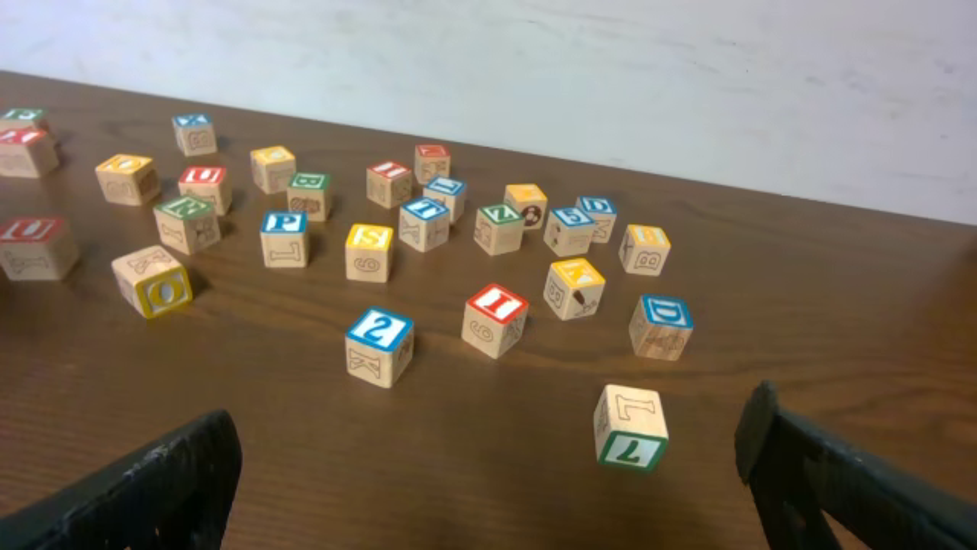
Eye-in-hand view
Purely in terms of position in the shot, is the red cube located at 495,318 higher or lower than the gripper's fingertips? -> Higher.
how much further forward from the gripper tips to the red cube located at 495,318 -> Approximately 19.2 cm.
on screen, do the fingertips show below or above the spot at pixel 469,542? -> Above.
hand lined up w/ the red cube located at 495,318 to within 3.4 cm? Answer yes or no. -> No.
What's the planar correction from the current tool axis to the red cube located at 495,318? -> Right 0.6 cm and down 8.0 cm.
